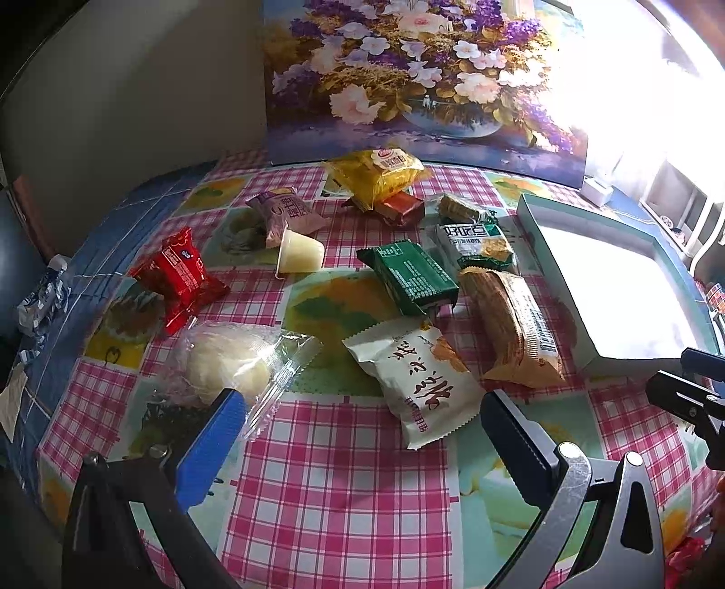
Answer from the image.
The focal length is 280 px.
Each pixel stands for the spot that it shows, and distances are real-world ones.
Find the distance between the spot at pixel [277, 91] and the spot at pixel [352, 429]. 19.7in
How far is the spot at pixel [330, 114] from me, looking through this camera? 14.6in
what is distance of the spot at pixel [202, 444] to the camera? 2.8in
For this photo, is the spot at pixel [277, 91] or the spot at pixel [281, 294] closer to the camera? the spot at pixel [281, 294]
